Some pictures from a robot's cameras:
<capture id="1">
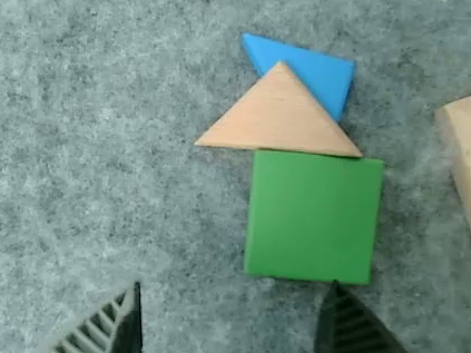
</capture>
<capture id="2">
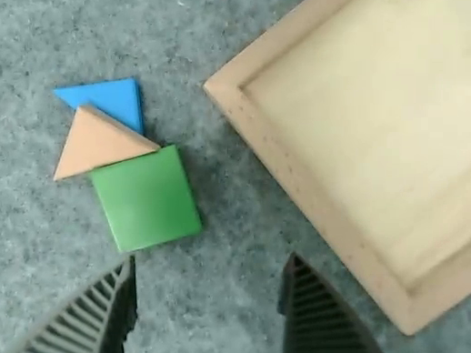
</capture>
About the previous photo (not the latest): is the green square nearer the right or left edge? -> Right.
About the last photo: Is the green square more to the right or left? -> Left.
